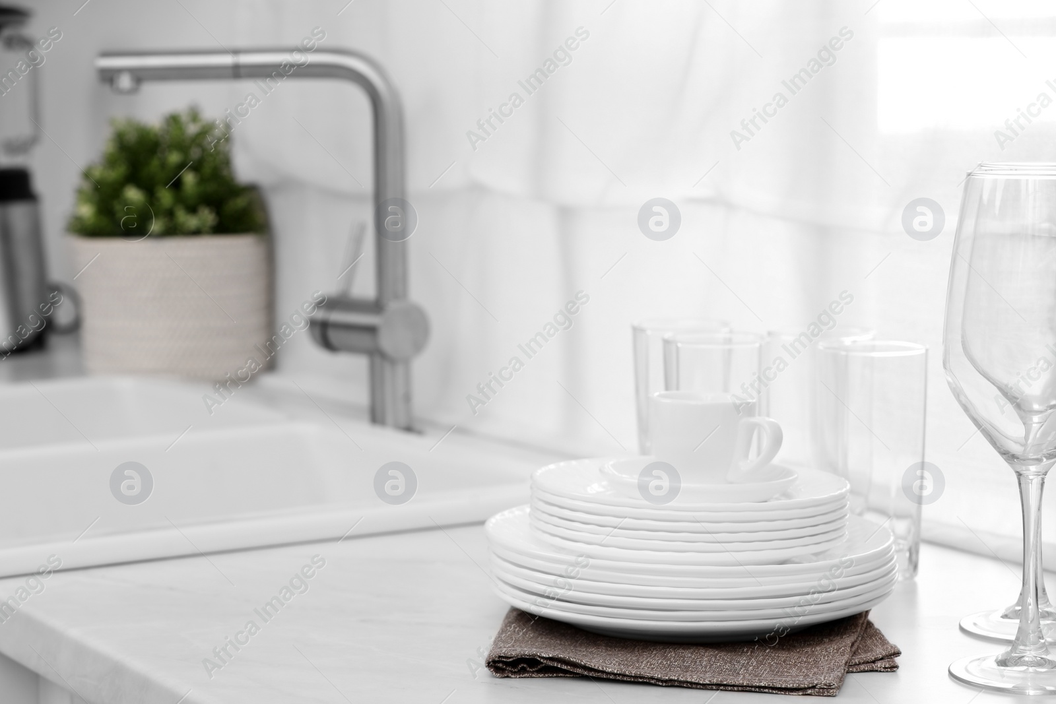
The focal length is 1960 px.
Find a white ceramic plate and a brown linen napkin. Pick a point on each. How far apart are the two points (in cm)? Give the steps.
White ceramic plate: pixel (694, 606), depth: about 112.8 cm
Brown linen napkin: pixel (696, 663), depth: about 111.5 cm
Gap in the image plane: about 3.1 cm
Depth gap = 112.8 - 111.5 = 1.3 cm
Total distance = sqrt(gap in the image plane^2 + depth gap^2) = sqrt(3.1^2 + 1.3^2) = 3.4 cm
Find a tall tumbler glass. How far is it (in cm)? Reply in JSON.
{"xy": [876, 433], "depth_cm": 134.7}
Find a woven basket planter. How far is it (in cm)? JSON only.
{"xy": [172, 302], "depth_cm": 219.3}
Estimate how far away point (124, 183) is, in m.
2.24
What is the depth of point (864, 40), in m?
1.50
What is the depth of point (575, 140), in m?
1.79
